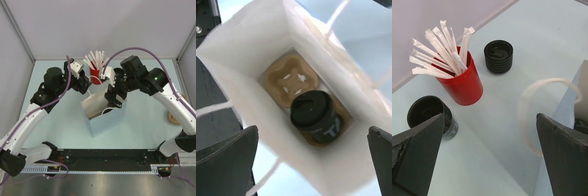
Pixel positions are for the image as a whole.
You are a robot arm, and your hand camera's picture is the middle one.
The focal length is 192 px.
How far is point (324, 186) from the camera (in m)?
0.227
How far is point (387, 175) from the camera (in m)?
0.110
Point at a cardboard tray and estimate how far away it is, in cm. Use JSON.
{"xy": [283, 80], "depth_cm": 44.6}
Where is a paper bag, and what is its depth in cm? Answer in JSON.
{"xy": [243, 43], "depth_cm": 25.2}
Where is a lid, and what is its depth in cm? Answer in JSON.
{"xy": [307, 106], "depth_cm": 35.7}
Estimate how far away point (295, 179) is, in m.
0.462
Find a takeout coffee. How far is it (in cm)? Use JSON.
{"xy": [313, 118], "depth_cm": 34.0}
